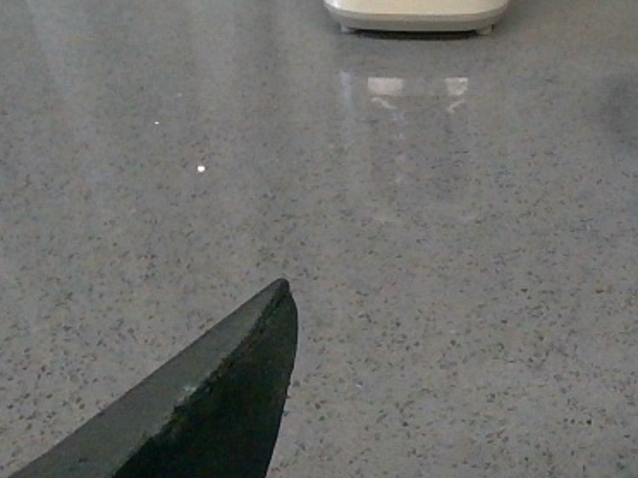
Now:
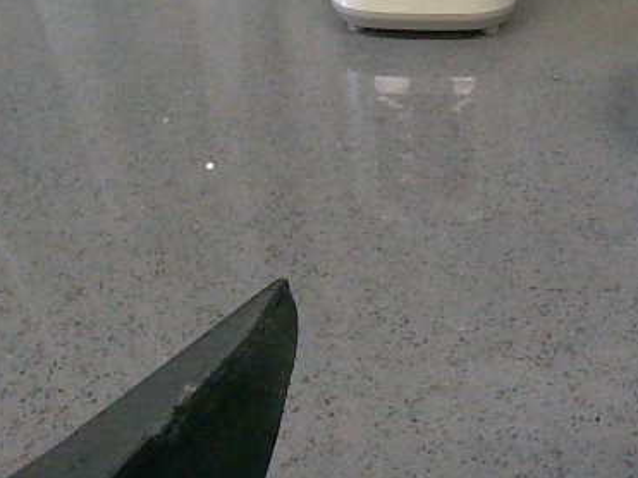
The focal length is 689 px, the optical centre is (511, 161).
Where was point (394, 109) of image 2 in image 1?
[387, 110]
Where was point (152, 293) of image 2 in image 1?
[142, 297]
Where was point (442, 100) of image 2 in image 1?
[435, 101]
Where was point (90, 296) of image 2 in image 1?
[79, 301]
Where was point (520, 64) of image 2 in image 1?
[513, 65]
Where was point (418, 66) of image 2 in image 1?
[411, 67]
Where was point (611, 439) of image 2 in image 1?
[602, 441]
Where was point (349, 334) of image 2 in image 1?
[340, 337]
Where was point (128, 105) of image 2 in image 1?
[119, 108]
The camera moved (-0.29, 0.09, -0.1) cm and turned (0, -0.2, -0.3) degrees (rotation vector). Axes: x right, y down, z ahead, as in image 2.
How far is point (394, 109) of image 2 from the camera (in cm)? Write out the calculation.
In image 1: (387, 110)
Lens distortion: small
Without the rotation = (387, 110) rotated by (0, 0.2, 0.3) degrees = (390, 109)
Parallax in x = 390 - 394 = -4 px, too small to triangulate
Depth ≈ 45.4 cm
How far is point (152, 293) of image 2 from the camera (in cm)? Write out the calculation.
In image 1: (142, 297)
Lens distortion: small
Without the rotation = (142, 297) rotated by (0, 0.2, 0.3) degrees = (144, 295)
Parallax in x = 144 - 152 = -8 px, too small to triangulate
Depth ≈ 30.2 cm
